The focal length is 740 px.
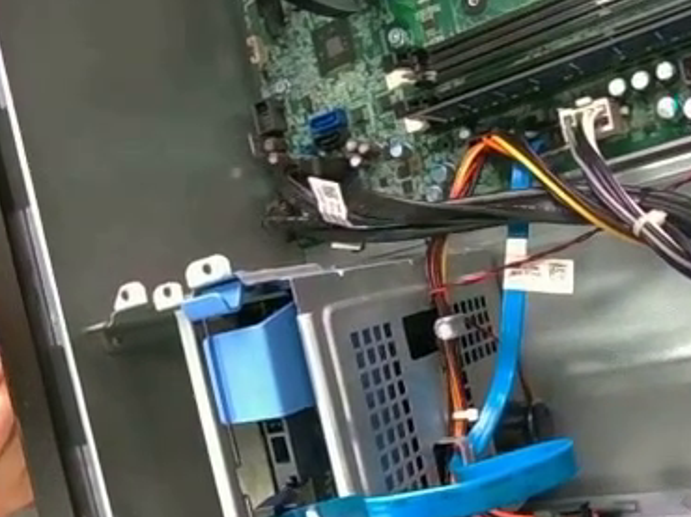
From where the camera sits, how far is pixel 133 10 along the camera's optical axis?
319 millimetres

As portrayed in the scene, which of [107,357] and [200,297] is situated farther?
[107,357]

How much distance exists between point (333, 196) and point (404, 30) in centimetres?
10.3

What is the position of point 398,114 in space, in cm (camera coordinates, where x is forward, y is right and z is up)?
(31.4, 2.3, 6.0)

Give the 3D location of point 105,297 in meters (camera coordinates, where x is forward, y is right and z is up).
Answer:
(0.261, -0.081, -0.014)

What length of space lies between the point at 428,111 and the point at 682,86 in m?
0.097

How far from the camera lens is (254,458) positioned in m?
0.217

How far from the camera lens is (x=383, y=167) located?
34.1cm

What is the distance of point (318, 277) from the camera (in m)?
0.224

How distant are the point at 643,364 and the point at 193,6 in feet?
0.847

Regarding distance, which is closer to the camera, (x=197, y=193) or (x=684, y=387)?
(x=684, y=387)

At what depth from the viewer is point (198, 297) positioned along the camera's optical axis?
0.691 feet

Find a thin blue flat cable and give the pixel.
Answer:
(499, 381)

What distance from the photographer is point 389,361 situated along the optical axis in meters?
0.242

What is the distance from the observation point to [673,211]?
0.225 meters

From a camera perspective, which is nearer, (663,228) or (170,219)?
(663,228)

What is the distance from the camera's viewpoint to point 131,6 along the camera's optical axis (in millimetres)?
318
